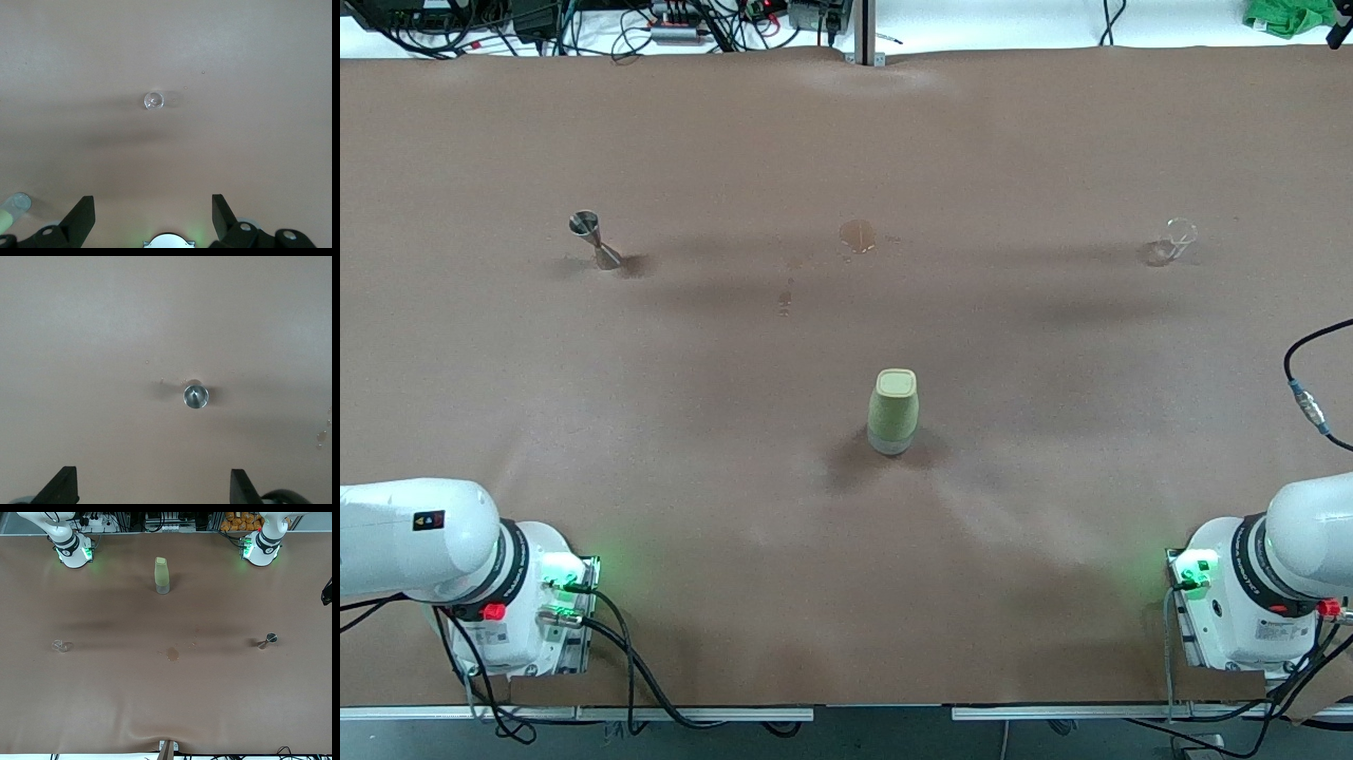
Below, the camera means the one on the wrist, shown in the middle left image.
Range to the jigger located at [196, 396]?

51.1 centimetres.

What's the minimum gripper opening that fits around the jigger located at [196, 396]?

5.1 centimetres.

